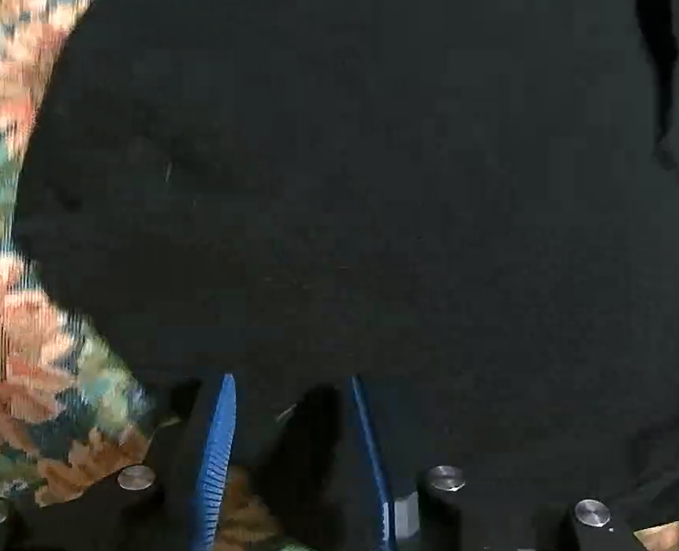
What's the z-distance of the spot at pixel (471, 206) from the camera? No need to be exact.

around 6 in

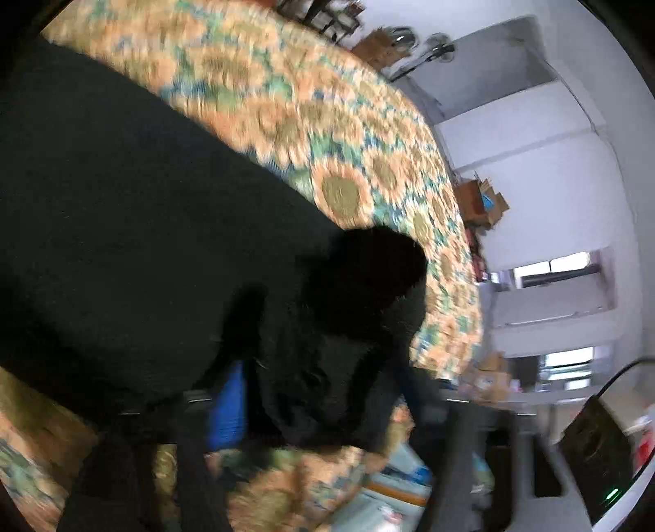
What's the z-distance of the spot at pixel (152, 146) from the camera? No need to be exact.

around 4 in

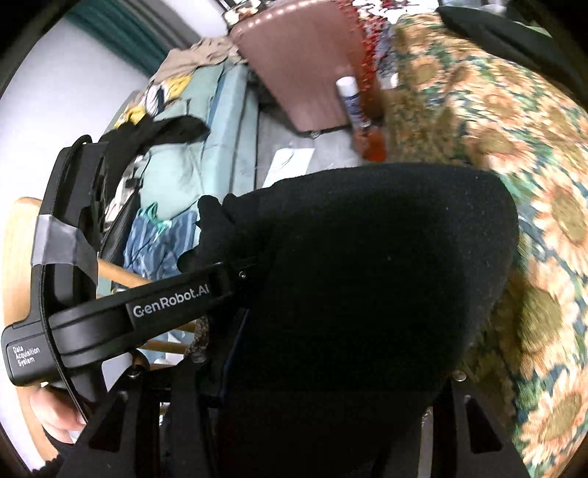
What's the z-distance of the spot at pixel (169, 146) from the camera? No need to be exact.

around 23 in

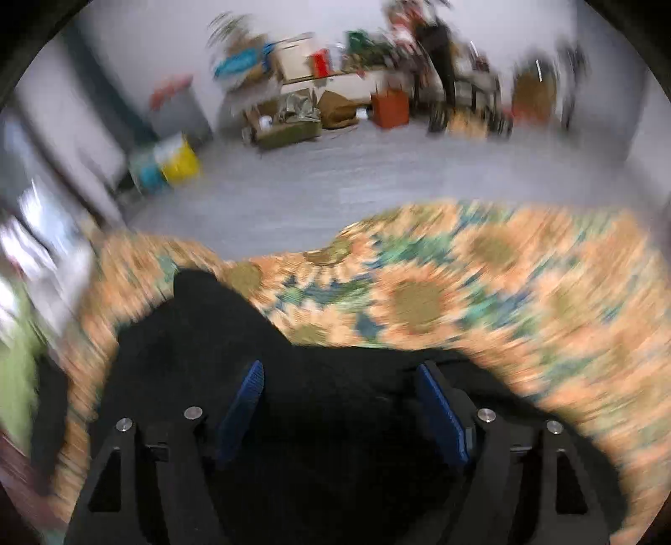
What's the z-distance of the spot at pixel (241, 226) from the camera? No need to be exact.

around 45 in

